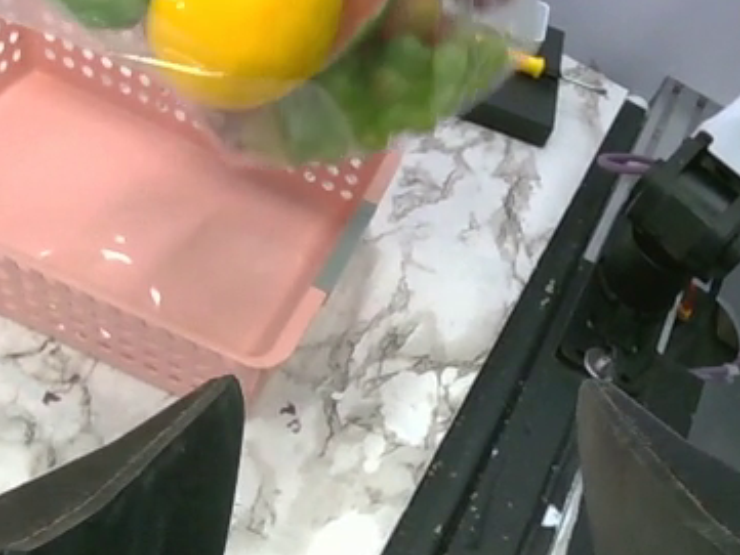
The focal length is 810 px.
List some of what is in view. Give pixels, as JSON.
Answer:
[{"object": "yellow lemon-like fruit", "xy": [244, 9]}, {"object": "bag", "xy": [400, 80]}]

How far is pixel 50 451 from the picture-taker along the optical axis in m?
0.46

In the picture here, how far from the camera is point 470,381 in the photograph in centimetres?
55.2

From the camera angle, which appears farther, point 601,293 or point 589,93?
point 589,93

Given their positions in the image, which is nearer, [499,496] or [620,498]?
[620,498]

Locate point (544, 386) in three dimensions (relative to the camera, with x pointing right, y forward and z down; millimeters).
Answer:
(125, 565, 78)

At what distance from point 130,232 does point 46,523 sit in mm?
494

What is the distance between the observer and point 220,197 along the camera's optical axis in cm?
59.5

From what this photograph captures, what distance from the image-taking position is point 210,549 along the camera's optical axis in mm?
128

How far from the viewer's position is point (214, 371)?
1.468 feet

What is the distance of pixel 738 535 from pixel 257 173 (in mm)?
562

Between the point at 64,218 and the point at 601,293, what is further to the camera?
the point at 601,293

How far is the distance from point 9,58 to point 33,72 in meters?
0.03

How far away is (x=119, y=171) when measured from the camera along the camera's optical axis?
0.59m

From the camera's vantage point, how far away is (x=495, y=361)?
568 millimetres

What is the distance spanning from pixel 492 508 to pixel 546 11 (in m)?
0.50

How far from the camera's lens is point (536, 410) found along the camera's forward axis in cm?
55.0

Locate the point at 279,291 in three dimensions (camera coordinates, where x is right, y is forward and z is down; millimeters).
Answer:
(-60, 558, 10)
